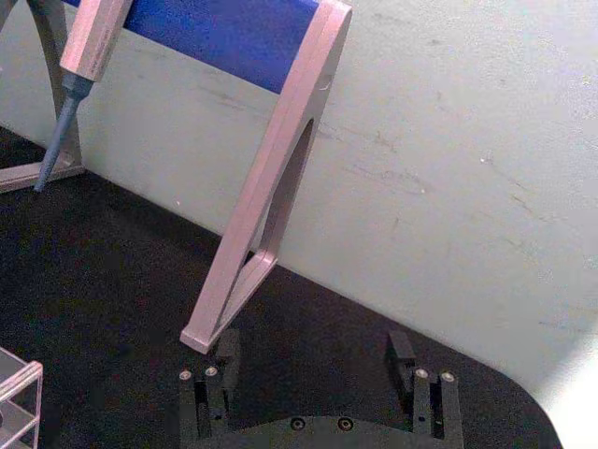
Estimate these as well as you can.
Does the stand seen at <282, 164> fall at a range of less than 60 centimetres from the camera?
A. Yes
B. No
A. Yes
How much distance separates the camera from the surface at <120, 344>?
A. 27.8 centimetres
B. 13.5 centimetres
A. 27.8 centimetres
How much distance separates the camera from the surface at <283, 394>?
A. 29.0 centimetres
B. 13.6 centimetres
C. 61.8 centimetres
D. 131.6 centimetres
A. 29.0 centimetres
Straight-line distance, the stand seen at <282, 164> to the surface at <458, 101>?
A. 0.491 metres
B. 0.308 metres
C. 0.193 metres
C. 0.193 metres
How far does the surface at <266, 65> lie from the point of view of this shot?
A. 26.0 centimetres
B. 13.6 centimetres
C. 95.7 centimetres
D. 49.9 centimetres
A. 26.0 centimetres
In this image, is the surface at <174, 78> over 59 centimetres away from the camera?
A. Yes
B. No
B. No
